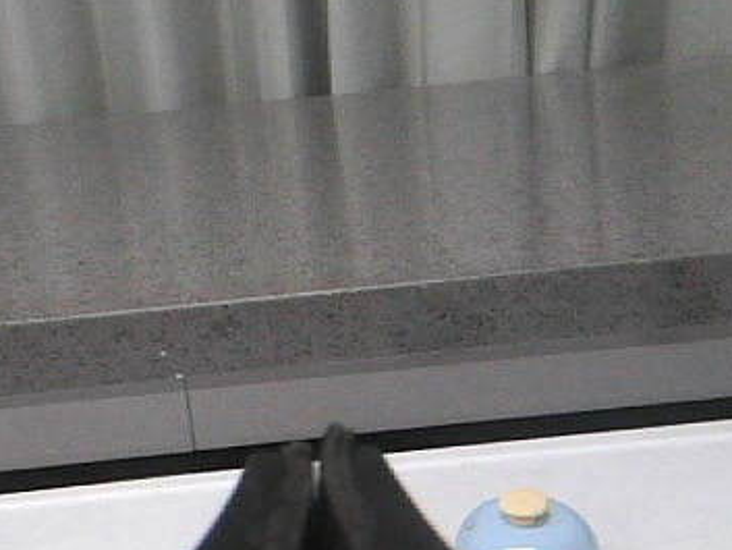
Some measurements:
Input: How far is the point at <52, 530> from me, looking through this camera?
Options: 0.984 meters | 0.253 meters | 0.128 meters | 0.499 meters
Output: 0.499 meters
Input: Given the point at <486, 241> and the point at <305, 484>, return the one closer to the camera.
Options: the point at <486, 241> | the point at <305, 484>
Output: the point at <305, 484>
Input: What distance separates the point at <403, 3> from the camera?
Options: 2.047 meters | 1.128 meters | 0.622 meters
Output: 1.128 meters
